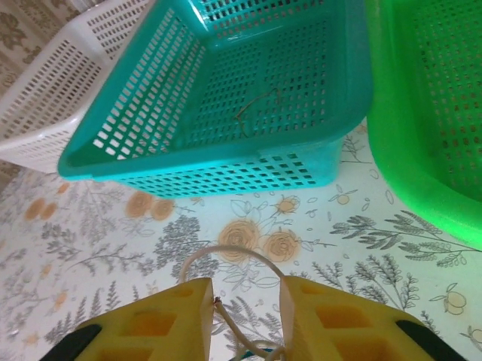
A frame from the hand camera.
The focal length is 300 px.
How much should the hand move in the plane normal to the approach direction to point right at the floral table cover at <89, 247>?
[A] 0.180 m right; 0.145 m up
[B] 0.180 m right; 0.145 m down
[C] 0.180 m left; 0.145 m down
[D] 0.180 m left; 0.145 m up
C

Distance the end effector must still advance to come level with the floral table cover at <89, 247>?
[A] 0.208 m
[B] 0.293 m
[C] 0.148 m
A

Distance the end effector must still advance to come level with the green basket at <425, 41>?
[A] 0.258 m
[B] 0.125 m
A

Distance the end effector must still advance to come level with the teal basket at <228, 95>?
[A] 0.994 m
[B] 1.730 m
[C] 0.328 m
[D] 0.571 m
C

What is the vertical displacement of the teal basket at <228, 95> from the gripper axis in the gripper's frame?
0.009 m up.

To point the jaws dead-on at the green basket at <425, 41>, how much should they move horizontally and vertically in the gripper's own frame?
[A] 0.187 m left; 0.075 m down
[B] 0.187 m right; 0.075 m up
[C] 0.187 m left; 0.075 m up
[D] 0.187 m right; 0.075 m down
B

